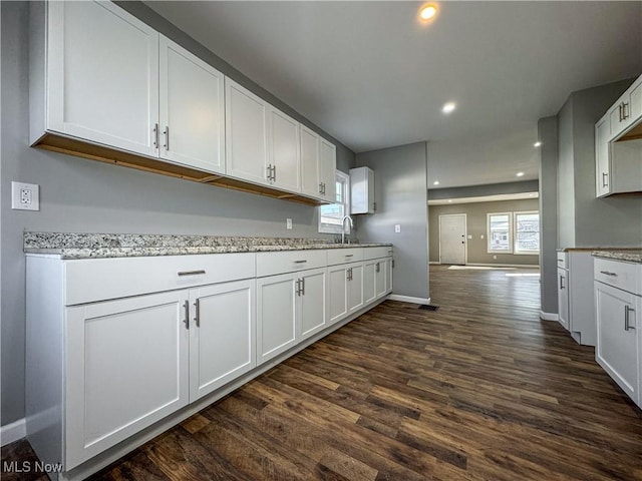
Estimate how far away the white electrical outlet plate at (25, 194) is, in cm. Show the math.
Edge pixels: (25, 182), (25, 210)
True span ≈ 13.1 cm
Apparent span = 210 − 182 = 28 px
Focal length ≈ 260 px
Distance = focal length × true span / apparent span = 260 × 13.1 / 28 = 121.6 cm
